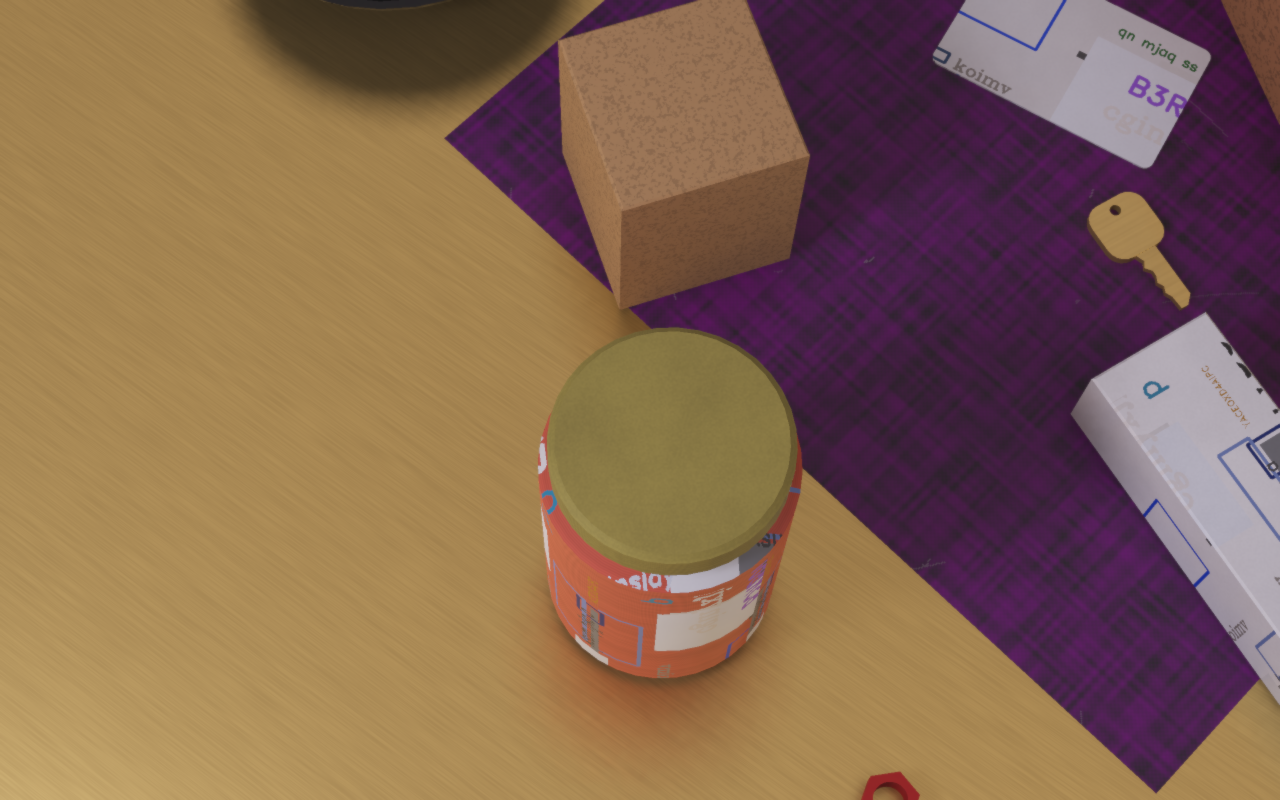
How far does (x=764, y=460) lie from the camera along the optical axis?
1.802 ft

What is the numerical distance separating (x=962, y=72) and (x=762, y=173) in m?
0.13

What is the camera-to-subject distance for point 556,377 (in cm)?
69.2

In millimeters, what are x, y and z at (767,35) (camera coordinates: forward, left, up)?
(739, -45, 130)

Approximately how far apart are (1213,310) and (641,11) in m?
0.23

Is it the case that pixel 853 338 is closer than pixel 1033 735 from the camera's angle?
No

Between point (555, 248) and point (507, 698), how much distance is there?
15.6cm

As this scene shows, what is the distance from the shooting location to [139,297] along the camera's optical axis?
69.9 cm

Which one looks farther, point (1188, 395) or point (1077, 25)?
point (1077, 25)

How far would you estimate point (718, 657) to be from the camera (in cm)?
64.3

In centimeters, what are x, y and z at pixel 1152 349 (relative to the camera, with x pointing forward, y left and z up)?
(66.2, -16.4, 1.6)

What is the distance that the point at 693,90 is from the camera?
0.64m

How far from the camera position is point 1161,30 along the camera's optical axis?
741mm

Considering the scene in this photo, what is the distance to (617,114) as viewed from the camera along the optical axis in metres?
0.64

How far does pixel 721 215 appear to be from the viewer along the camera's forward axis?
2.151 ft

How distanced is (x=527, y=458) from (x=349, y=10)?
0.596ft

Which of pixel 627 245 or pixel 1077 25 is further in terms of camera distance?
pixel 1077 25
